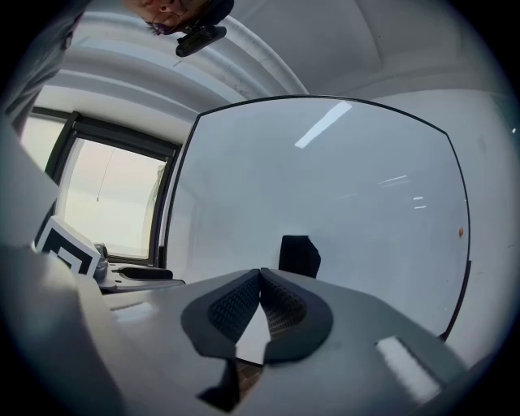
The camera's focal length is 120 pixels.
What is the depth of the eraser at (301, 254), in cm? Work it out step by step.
Physical size: about 7.9 cm
Endpoints: (280, 250), (320, 258)
Size in pixels = sqrt((320 - 280)^2 + (258 - 250)^2) = 41 px
Depth = focal length * physical size / size in pixels = 120 * 7.9 / 41 = 23.1 cm
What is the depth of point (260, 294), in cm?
9.2
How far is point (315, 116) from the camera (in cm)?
30.9
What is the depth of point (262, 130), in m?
0.341
